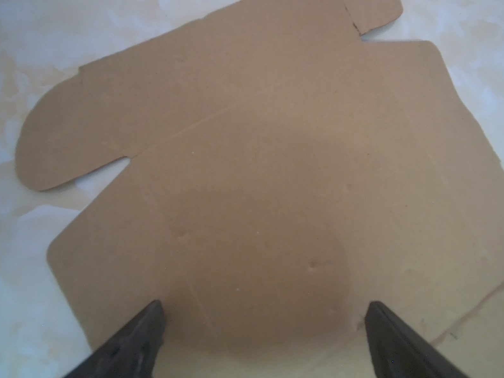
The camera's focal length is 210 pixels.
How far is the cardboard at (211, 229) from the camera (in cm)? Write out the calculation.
Physical span ≈ 23.1 cm
Endpoints: (63, 291), (474, 120)
Span in the image = √((474 − 63)² + (291 − 120)²) = 445 px
Depth = focal length × physical span / span in the image = 210 × 23.1 / 445 = 10.9 cm
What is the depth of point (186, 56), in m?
0.110
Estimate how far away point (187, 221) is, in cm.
9.9
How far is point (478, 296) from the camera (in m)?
0.115
